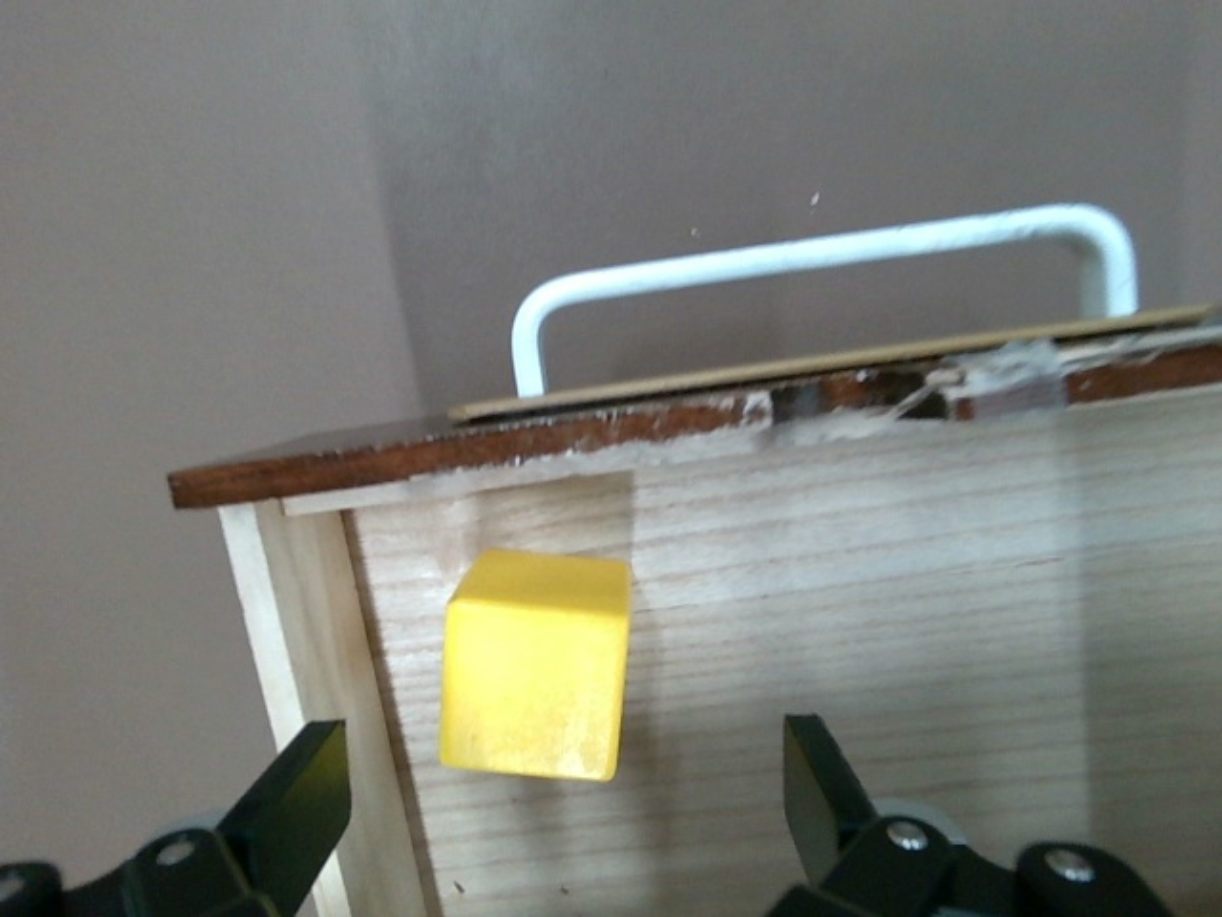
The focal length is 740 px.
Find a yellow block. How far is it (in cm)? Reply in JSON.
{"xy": [537, 621], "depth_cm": 18.7}
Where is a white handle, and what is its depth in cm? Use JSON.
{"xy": [1100, 239], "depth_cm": 18.9}
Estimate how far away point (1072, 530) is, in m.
0.235
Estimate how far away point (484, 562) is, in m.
0.220
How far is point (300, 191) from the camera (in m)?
0.322
